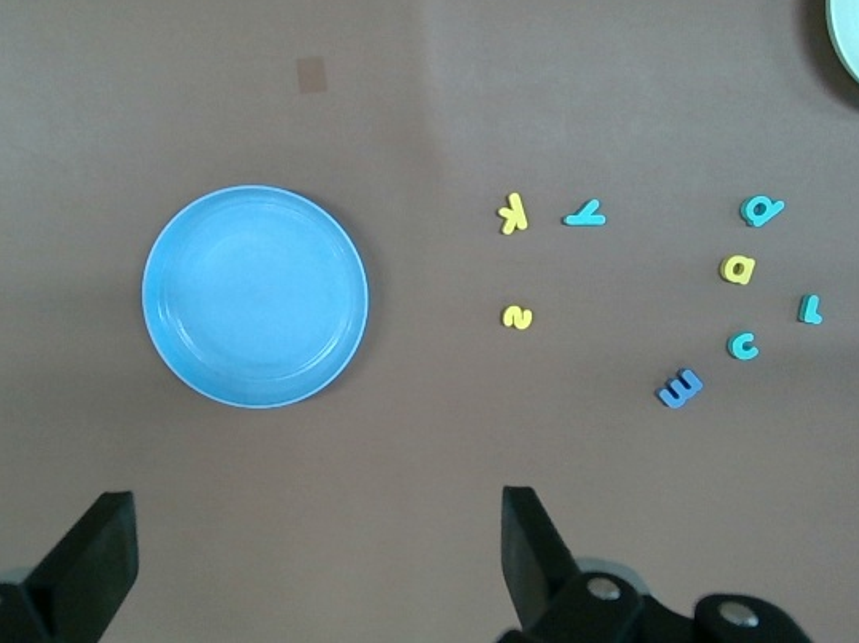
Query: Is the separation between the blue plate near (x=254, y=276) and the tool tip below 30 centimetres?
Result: No.
